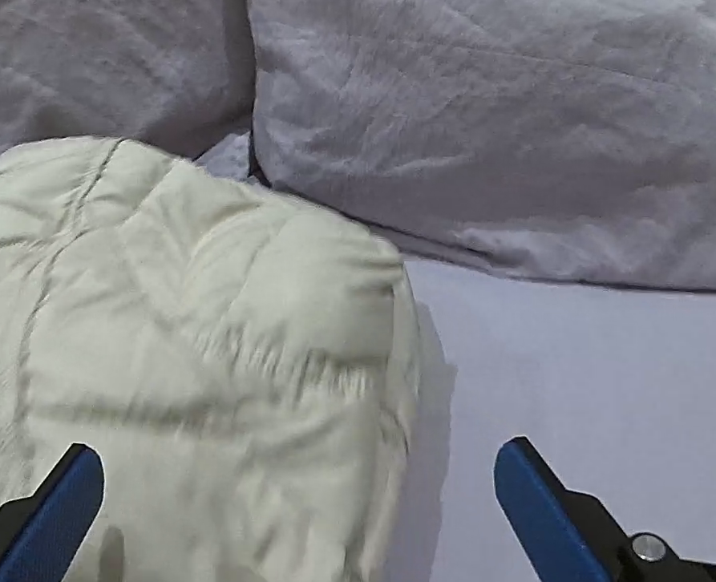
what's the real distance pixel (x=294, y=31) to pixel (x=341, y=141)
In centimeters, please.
~8.4 centimeters.
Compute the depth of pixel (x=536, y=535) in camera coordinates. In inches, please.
~3.6 inches.
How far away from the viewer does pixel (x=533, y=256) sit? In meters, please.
~0.343 meters.
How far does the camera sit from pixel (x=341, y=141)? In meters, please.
~0.329 meters.
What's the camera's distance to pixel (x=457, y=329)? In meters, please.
~0.316 meters.
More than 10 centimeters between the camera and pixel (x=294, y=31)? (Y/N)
Y.
